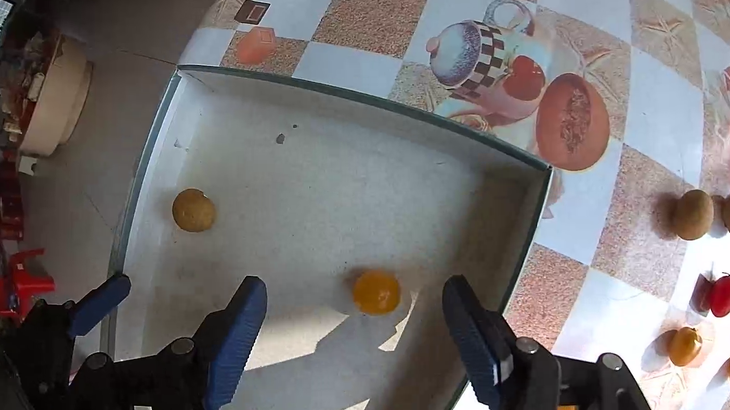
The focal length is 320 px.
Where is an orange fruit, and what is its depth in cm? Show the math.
Location: (376, 291)
Endpoints: (351, 293), (401, 290)
Size in pixels = √((401 − 351)² + (293 − 290)²) = 50 px
Physical size ≈ 2.2 cm
Depth = focal length × physical size ÷ size in pixels = 320 × 2.2 ÷ 50 = 14.1 cm
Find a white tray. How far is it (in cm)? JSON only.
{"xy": [538, 199], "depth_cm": 10.3}
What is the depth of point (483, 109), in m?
0.145
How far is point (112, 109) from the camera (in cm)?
119.1
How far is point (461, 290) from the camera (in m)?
0.100
